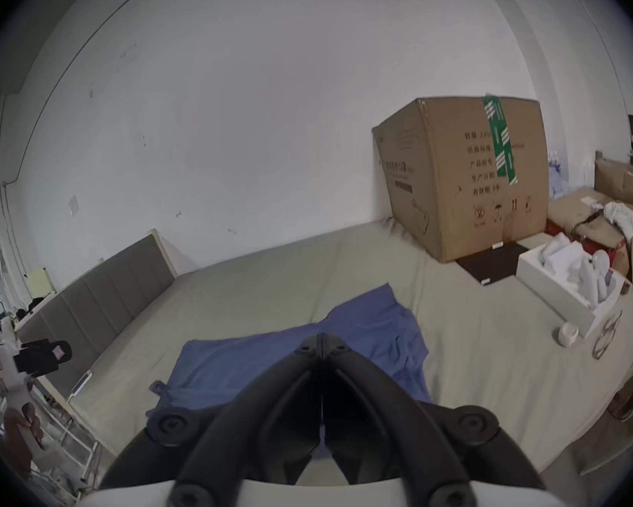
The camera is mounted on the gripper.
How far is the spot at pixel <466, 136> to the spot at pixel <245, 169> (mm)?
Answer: 1042 millimeters
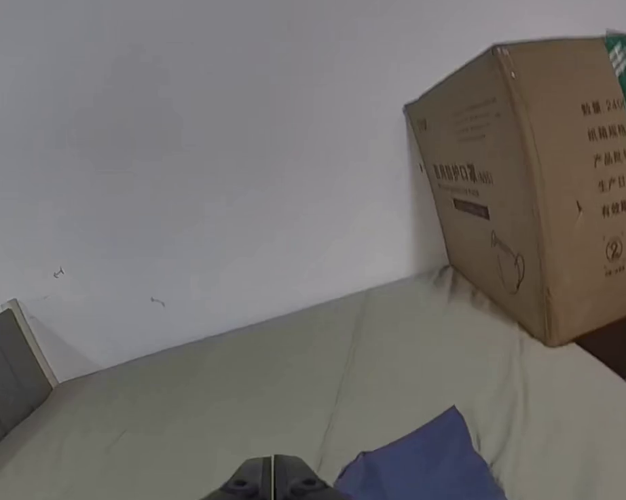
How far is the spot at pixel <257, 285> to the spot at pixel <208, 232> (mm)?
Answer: 226 millimeters
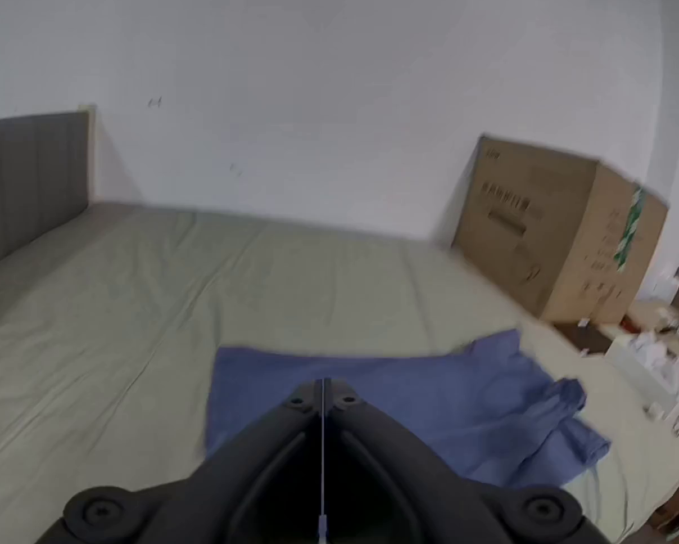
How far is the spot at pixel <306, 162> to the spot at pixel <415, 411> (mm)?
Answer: 918 millimeters
